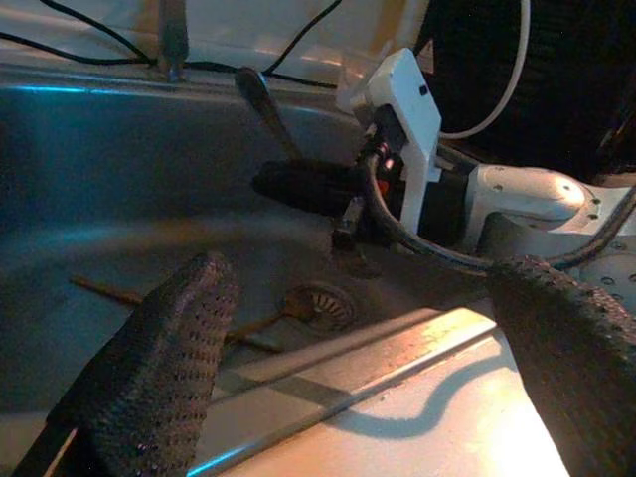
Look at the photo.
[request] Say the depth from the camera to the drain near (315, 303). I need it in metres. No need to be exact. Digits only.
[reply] 0.48
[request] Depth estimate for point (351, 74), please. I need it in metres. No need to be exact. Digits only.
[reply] 0.50
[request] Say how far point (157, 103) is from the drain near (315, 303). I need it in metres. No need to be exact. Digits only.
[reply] 0.28
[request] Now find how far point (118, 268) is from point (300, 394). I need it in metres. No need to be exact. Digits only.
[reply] 0.35
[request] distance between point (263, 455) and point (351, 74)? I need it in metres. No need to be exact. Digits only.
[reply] 0.48
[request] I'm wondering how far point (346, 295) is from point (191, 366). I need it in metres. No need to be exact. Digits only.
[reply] 0.44
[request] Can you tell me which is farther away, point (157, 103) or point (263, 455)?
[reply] point (157, 103)
